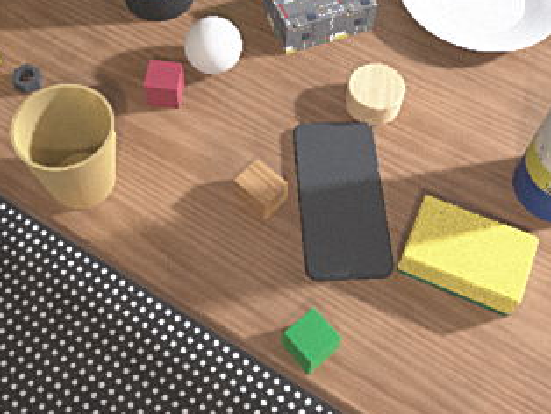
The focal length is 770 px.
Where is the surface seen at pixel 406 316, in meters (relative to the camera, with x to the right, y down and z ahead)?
(0.110, 0.091, 0.666)

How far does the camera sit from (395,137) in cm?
74.7

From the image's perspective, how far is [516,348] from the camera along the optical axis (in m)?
0.656

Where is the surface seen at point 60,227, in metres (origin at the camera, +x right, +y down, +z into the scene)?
(-0.195, 0.018, 0.699)

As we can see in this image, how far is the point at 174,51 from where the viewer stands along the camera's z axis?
0.787 metres

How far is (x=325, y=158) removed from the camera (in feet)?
2.376

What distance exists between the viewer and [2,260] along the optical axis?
133.0cm

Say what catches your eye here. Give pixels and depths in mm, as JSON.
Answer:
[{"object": "ball", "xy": [213, 44], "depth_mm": 729}, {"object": "block", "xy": [311, 341], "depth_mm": 619}, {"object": "sponge", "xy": [469, 256], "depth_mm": 655}, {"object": "cube", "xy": [164, 85], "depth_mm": 728}]

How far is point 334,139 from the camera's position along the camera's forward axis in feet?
2.408

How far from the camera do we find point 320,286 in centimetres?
67.5

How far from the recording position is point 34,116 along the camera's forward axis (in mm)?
657
